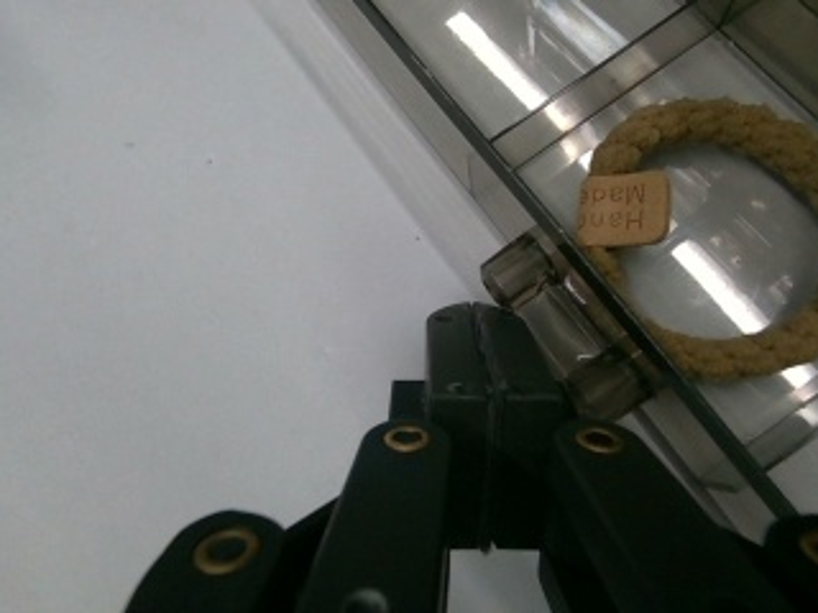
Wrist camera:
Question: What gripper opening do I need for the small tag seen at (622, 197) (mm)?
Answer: 16 mm wide.

